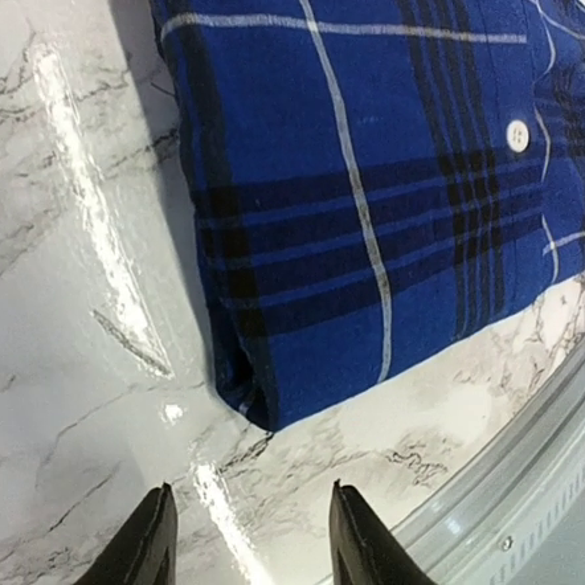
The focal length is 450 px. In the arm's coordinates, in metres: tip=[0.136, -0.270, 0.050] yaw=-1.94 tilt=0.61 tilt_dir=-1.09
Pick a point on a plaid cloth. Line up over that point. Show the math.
Plaid cloth: pixel (375, 221)
Where the gripper would land: (197, 449)
Gap right in the picture ≈ 0.044 m
Gap up in the picture ≈ 0.069 m
Picture right, in the arm's axes = (cos(yaw), sin(yaw)) = (cos(-1.94), sin(-1.94)) = (-0.361, -0.933)
Picture up, in the arm's axes = (-sin(yaw), cos(yaw)) = (0.933, -0.361)
Move = gap right × picture right + gap up × picture up = 0.044 × (-0.361, -0.933) + 0.069 × (0.933, -0.361) = (0.048, -0.066) m
Goal = tip + move = (0.136, -0.270) + (0.048, -0.066) = (0.184, -0.336) m
Distance to move = √(0.048² + (-0.066)²) = 0.082 m
Lined up already (within 0.02 m)? 0.082 ≥ 0.02, so no
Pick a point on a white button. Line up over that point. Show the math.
White button: pixel (519, 131)
Where the gripper would land: (197, 449)
Gap right in the picture ≈ 0.124 m
Gap up in the picture ≈ 0.110 m
Picture right, in the arm's axes = (cos(yaw), sin(yaw)) = (cos(-1.94), sin(-1.94)) = (-0.361, -0.933)
Picture up, in the arm's axes = (-sin(yaw), cos(yaw)) = (0.933, -0.361)
Move = gap right × picture right + gap up × picture up = 0.124 × (-0.361, -0.933) + 0.110 × (0.933, -0.361) = (0.058, -0.155) m
Goal = tip + move = (0.136, -0.270) + (0.058, -0.155) = (0.194, -0.425) m
Distance to move = √(0.058² + (-0.155)²) = 0.165 m
Lined up already (within 0.02 m)? 0.165 ≥ 0.02, so no
